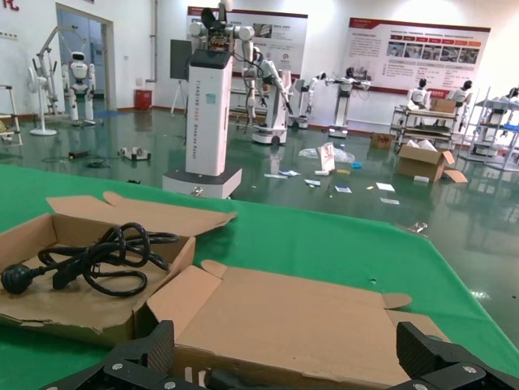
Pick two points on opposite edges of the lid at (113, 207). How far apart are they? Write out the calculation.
Actual size: about 31.2 cm
Edge pixels: (52, 197), (219, 226)
Size in pixels = sqrt((219 - 52)^2 + (226 - 197)^2) = 169 px
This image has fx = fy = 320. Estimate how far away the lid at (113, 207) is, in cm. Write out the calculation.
Depth = focal length * actual size / size in pixels = 320 * 31.2 / 169 = 59.1 cm
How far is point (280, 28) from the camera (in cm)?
632.3
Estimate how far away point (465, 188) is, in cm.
421.5
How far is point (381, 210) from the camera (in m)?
3.134
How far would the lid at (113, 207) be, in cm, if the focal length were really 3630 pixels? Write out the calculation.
Depth = focal length * actual size / size in pixels = 3630 * 31.2 / 169 = 670.2 cm
